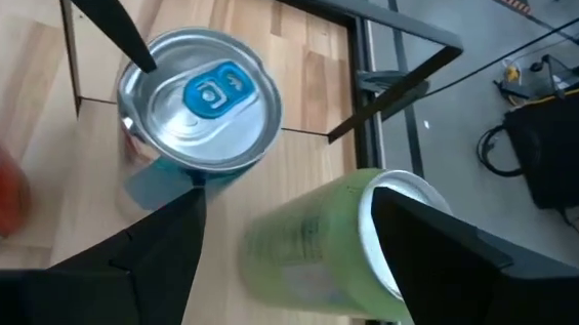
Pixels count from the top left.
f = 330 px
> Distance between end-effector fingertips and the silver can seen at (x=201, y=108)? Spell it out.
four centimetres
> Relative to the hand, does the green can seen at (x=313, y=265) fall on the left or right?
right
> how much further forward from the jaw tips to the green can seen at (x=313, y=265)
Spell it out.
two centimetres
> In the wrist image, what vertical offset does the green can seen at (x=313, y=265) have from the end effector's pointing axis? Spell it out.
five centimetres down
